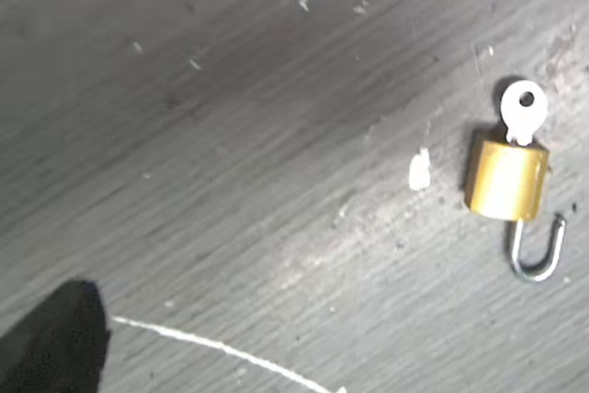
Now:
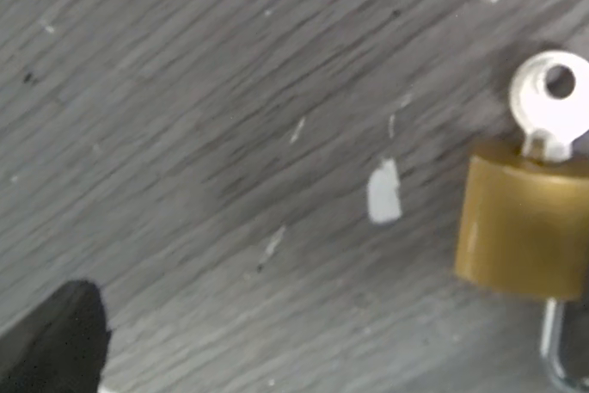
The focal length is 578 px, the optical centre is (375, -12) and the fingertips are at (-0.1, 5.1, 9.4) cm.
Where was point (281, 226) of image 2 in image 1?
[351, 196]
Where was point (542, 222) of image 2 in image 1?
[518, 177]
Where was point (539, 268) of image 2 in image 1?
[515, 203]
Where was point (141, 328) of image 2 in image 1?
[236, 282]
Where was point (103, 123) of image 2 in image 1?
[228, 132]
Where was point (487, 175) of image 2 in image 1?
[491, 150]
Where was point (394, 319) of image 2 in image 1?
[419, 252]
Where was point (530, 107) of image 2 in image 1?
[511, 113]
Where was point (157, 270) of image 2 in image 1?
[256, 236]
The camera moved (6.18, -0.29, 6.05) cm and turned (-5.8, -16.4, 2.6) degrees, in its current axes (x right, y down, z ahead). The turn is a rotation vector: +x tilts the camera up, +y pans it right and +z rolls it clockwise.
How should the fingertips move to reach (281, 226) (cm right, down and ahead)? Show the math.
Match in image 1: (351, 196)
Lens distortion: small
Corrected for the turn = (351, 196) rotated by (5.8, 16.4, -2.6) degrees = (526, 134)
Shift in x = 526 − 281 = 245 px
Pixels from centre = 526 − 375 = 151 px
Depth = (focal length × move right − pixels from centre × move ahead) ÷ shift = (578 × 6.18 − 151 × 6.05) ÷ 245 = (3572.04 − 913.55) ÷ 245 = 2658.49 ÷ 245 = 10.9 cm
Right of the camera ≈ -1.8 cm
Down from the camera ≈ 4.2 cm
Offset = (right, down, depth) − fingertips = (-1.8, 4.2, 10.9) − (-0.1, 5.1, 9.4) = (-1.7, -0.9, 1.5) cm
Between the fingers? no
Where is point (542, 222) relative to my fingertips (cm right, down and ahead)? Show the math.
Match in image 1: (518, 177)
Lens distortion: small
Corrected for the turn = (518, 177) rotated by (5.8, 16.4, -2.6) degrees = (714, 122)
Shift in x = 714 − 542 = 172 px
Pixels from centre = 714 − 375 = 339 px
Depth = (focal length × move right − pixels from centre × move ahead) ÷ shift = (578 × 6.18 − 339 × 6.05) ÷ 172 = (3572.04 − 2050.95) ÷ 172 = 1521.09 ÷ 172 = 8.8 cm
Right of the camera ≈ 2.5 cm
Down from the camera ≈ 3.4 cm
Offset = (right, down, depth) − fingertips = (2.5, 3.4, 8.8) − (-0.1, 5.1, 9.4) = (2.6, -1.7, -0.6) cm
Between the fingers? no
